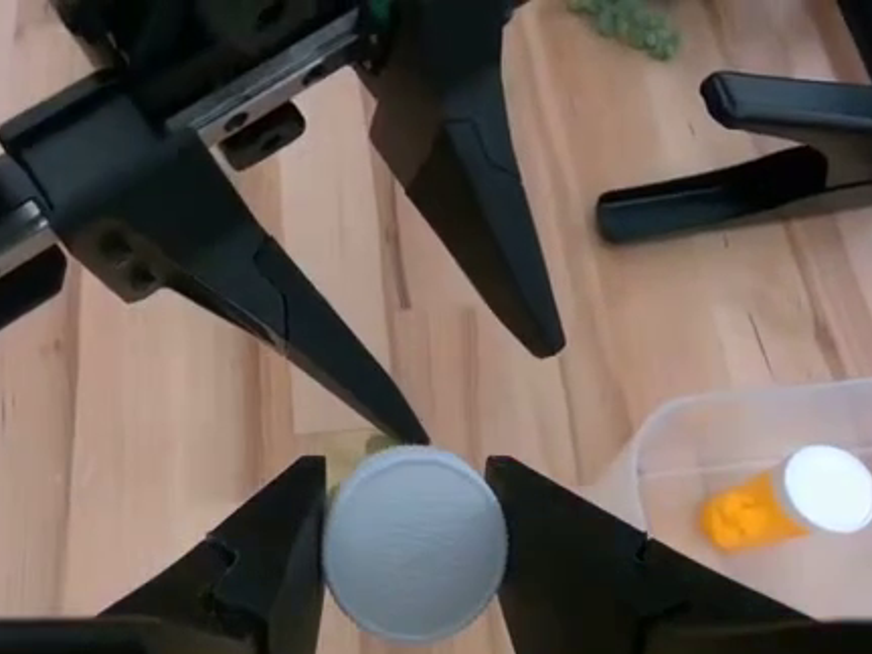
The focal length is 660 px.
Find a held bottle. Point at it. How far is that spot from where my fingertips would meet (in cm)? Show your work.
Where the fingertips would meet: at (417, 480), depth ≈ 10.9 cm
Held bottle: at (411, 547), depth ≈ 8.6 cm
Ahead = object depth - fingertip depth = 8.6 - 10.9 = -2.3 cm
Right of the fingertips ≈ -0.3 cm
Down from the fingertips ≈ 0.5 cm
Distance = √(ahead² + right² + down²) = √((-2.3)² + (-0.3)² + 0.5²) = 2.4 cm
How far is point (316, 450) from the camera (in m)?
0.267
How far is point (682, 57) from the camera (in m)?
0.327
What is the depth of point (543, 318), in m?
0.136
